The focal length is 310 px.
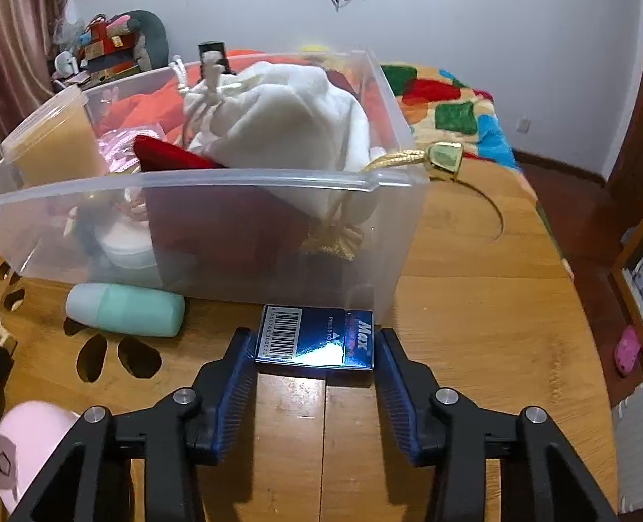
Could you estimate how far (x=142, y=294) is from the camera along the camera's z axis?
0.414ft

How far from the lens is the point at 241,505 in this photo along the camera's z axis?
8.4 cm

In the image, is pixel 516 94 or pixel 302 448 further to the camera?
pixel 516 94

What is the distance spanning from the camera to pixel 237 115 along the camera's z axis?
0.264ft

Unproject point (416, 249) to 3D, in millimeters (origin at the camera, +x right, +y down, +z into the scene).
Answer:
(53, -6, 168)

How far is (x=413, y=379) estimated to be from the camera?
8.5 cm

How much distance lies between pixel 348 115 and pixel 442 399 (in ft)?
0.31

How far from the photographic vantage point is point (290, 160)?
86 millimetres

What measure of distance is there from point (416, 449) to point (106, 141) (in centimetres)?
29.2

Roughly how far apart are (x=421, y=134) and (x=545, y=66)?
1534 mm

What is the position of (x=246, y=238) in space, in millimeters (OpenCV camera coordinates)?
(-25, -8, 103)

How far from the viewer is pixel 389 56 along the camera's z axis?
138.6 cm

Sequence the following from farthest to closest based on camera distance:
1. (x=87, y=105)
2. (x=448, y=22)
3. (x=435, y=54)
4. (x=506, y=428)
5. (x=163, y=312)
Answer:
(x=435, y=54)
(x=448, y=22)
(x=87, y=105)
(x=163, y=312)
(x=506, y=428)

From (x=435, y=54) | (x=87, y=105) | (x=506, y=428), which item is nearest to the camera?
(x=506, y=428)

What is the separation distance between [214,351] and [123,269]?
2.31 inches

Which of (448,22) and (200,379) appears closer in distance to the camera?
(200,379)

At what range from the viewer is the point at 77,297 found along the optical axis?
12.3 centimetres

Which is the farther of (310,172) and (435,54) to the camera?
(435,54)

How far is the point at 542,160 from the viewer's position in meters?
1.63

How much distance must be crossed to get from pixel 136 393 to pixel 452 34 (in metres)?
1.86

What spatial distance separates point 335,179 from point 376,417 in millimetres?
90

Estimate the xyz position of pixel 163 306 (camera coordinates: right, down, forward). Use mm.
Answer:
(-69, 20, 123)

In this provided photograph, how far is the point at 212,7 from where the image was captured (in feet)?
3.96
